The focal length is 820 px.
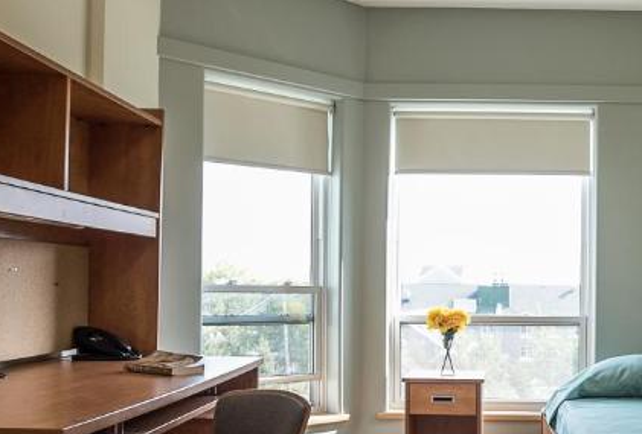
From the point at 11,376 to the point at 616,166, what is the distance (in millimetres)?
3496

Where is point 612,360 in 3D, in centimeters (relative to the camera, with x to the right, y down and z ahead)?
(162, 80, 436)

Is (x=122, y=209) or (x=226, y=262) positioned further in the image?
(x=226, y=262)

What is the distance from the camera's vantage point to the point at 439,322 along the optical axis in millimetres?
4656

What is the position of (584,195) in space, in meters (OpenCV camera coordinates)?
(1.66, -0.14, 4.98)

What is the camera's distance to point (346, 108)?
505 cm

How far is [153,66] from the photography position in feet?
14.1

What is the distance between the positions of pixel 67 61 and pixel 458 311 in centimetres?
240

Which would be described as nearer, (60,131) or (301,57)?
(60,131)

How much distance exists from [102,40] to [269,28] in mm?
1193

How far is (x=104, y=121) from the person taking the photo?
12.3 ft

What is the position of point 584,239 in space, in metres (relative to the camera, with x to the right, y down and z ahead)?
(1.66, 0.14, 4.97)

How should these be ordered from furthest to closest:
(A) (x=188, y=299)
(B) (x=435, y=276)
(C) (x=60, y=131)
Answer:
(B) (x=435, y=276), (A) (x=188, y=299), (C) (x=60, y=131)

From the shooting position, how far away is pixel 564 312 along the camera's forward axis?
4.96 m

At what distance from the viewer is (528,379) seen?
4962 millimetres

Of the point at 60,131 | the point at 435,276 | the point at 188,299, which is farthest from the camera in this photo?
the point at 435,276

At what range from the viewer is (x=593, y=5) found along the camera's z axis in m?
4.82

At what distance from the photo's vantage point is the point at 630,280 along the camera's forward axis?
15.6 feet

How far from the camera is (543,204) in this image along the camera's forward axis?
5.01m

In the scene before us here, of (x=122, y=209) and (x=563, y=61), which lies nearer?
(x=122, y=209)

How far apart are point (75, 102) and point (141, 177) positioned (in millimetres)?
521

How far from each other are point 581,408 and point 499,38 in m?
2.34

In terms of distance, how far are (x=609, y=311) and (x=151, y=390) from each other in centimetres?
312
